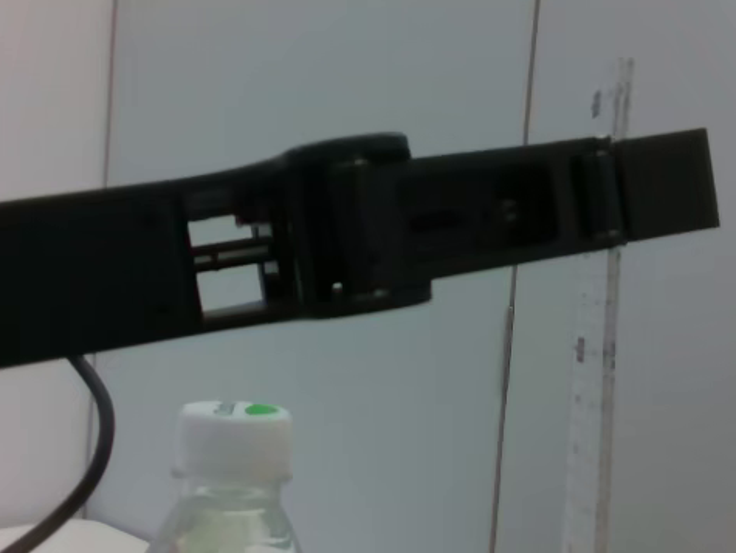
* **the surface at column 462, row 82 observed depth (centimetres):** 54.4
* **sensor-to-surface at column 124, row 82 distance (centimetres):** 75.4
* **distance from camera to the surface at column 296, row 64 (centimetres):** 63.0
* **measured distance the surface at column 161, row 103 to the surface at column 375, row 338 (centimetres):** 27.5
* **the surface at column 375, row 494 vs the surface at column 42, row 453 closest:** surface at column 375, row 494
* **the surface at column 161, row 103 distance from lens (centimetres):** 72.2
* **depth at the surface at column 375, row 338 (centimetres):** 58.2
